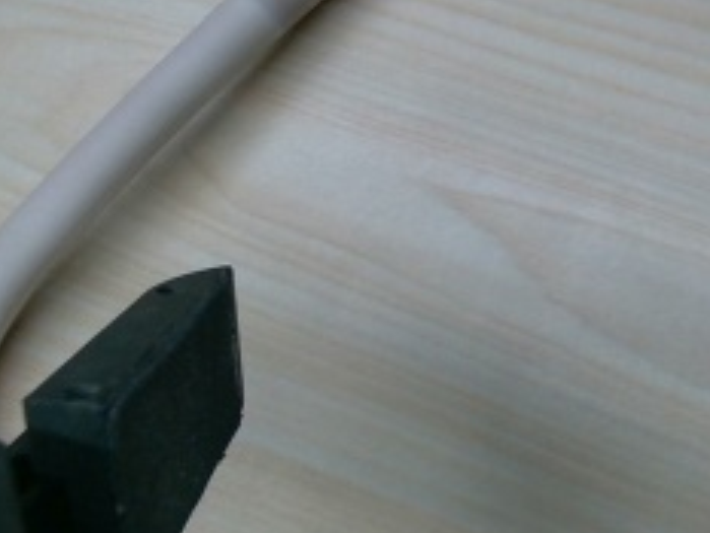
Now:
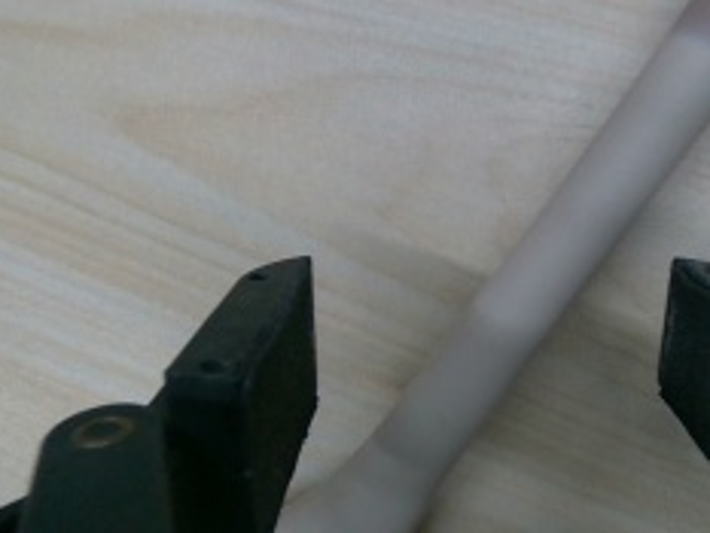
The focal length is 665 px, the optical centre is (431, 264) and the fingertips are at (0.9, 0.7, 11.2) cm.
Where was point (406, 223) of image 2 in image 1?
[56, 133]
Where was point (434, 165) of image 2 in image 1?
[83, 93]
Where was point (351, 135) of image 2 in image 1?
[23, 71]
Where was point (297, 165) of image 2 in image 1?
out of view
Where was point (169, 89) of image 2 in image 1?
out of view
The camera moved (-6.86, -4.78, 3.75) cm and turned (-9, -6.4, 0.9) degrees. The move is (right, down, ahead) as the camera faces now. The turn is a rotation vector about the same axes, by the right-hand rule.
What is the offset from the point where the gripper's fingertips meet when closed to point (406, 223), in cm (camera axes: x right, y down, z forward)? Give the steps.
Same point in image 1: (56, 133)
Lens distortion: small
Corrected for the turn = (56, 133) rotated by (9, 6.4, -0.9) degrees = (132, 36)
Disparity in x = 132 - 406 = -274 px
Pixels from centre = 132 - 431 = -299 px
Depth = (focal length * move right - pixels from centre * move ahead) / disparity = (665 * (-6.86) - (-299) * 3.75) / (-274) = (-4561.9 - (-1121.25)) / (-274) = -3440.65 / (-274) = 12.6 cm
Right of the camera = (x - centre x) * depth / focal length = (406 - 431) * 12.6 / 665 = -0.5 cm
Down from the camera = (y - centre y) * depth / focal length = (223 - 264) * 12.6 / 665 = -0.8 cm
From the fingertips = (right, down, depth) - fingertips = (-0.5, -0.8, 12.6) - (0.9, 0.7, 11.2) = (-1.4, -1.5, 1.4) cm
If I closed now, would that point be between the fingertips? no
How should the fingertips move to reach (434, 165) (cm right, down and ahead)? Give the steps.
Same point in image 1: (83, 93)
Lens distortion: small
Corrected for the turn = (83, 93) rotated by (9, 6.4, -0.9) degrees = (154, -7)
Disparity in x = 154 - 434 = -280 px
Pixels from centre = 154 - 431 = -277 px
Depth = (focal length * move right - pixels from centre * move ahead) / disparity = (665 * (-6.86) - (-277) * 3.75) / (-280) = (-4561.9 - (-1038.75)) / (-280) = -3523.15 / (-280) = 12.6 cm
Right of the camera = (x - centre x) * depth / focal length = (434 - 431) * 12.6 / 665 = 0.1 cm
Down from the camera = (y - centre y) * depth / focal length = (165 - 264) * 12.6 / 665 = -1.9 cm
From the fingertips = (right, down, depth) - fingertips = (0.1, -1.9, 12.6) - (0.9, 0.7, 11.2) = (-0.8, -2.6, 1.4) cm
If I closed now, would that point be between the fingertips? no
